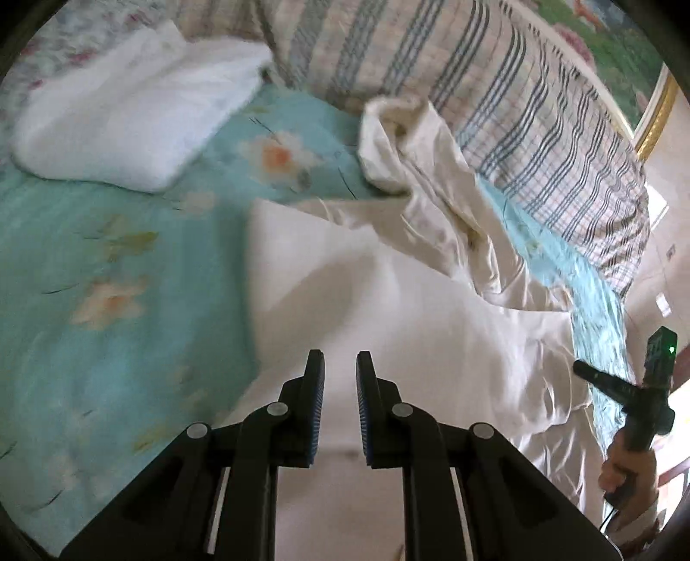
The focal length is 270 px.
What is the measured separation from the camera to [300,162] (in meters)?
0.294

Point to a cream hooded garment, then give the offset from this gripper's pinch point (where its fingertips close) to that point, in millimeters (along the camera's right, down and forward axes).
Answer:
(409,302), offset (65, -23, 111)

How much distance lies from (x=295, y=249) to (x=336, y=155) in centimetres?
19.6

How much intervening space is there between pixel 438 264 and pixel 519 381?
171 millimetres

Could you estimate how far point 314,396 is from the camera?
91 millimetres

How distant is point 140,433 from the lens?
114 millimetres

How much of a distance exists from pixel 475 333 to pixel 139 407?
0.306 meters

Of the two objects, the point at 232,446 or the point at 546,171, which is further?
the point at 546,171

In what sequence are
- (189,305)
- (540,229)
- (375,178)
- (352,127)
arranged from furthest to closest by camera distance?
1. (540,229)
2. (352,127)
3. (375,178)
4. (189,305)

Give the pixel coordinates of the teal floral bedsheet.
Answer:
(108,280)

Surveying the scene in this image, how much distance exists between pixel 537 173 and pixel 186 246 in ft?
1.966

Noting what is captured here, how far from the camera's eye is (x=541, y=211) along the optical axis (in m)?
0.456

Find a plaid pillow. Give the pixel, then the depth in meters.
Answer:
[496,86], 0.285 meters

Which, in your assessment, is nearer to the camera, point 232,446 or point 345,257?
point 232,446

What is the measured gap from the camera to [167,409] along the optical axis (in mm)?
132

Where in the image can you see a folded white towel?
(121, 120)

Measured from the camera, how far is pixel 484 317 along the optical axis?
0.274 m

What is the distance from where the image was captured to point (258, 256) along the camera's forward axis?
0.631 ft

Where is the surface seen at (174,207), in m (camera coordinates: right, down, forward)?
(-0.155, -0.077, 0.208)

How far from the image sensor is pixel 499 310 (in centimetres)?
29.6

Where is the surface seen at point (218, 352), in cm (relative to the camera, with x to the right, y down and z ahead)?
(-8.3, 4.3, 16.7)
